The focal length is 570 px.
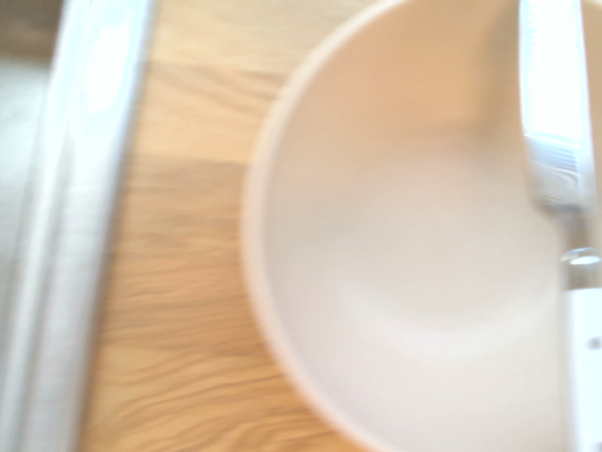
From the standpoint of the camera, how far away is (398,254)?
0.30 m

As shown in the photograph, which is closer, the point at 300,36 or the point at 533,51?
the point at 533,51

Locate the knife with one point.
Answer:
(554, 141)

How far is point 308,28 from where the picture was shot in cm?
33.1

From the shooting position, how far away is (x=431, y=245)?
0.992ft

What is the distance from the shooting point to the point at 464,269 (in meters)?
0.30

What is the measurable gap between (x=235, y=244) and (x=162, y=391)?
8.7 cm

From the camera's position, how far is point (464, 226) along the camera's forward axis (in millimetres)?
304

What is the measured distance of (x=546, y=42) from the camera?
0.23 metres

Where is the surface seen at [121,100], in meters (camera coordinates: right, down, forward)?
(-0.100, -0.067, 0.319)

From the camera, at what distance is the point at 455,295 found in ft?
0.99

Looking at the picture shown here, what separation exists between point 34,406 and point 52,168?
0.409 feet

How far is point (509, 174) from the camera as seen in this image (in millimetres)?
303

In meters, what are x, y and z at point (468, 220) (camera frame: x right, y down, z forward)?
(0.089, 0.000, 0.305)

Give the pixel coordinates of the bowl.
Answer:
[394, 312]

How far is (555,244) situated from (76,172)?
0.854ft

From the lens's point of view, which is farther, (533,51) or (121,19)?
(121,19)
